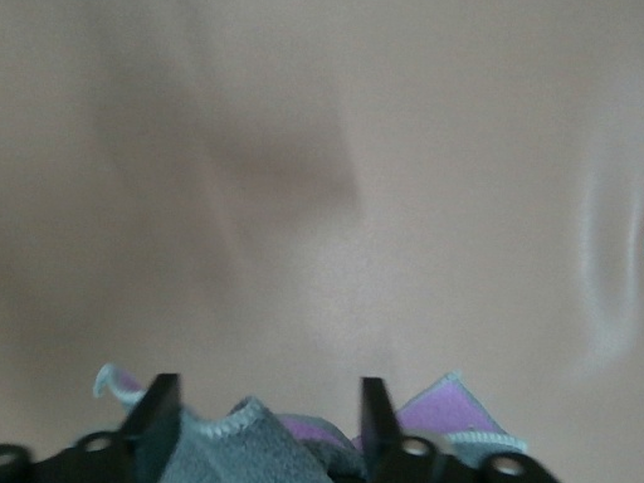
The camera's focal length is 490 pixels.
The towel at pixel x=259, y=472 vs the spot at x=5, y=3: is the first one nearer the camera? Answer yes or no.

Yes

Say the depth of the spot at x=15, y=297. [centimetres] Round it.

Maybe 41 cm.

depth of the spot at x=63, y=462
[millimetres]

The camera is 111 mm from the spot at x=63, y=462.

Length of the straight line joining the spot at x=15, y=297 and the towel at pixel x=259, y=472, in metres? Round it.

Approximately 0.36 m.

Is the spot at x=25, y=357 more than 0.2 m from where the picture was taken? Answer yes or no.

Yes

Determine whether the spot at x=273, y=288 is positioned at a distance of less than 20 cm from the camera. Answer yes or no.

No

